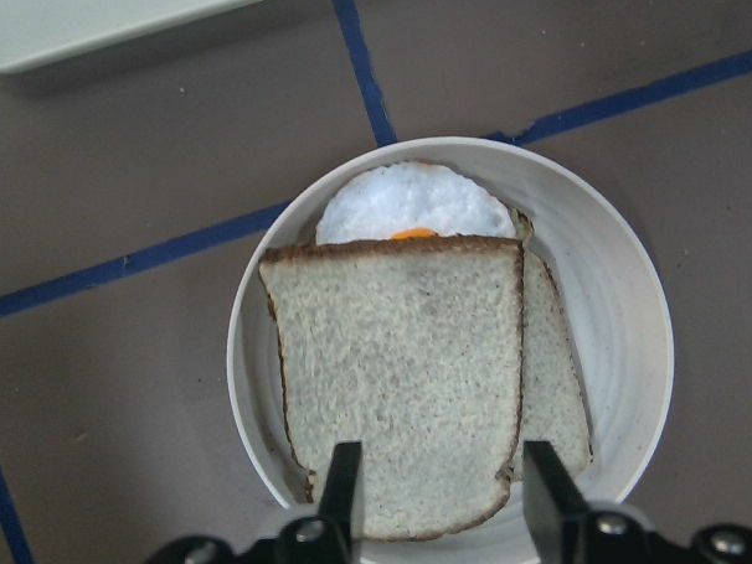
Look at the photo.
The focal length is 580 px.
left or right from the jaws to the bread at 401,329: left
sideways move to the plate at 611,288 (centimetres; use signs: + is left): -9
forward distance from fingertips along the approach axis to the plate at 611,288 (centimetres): 12
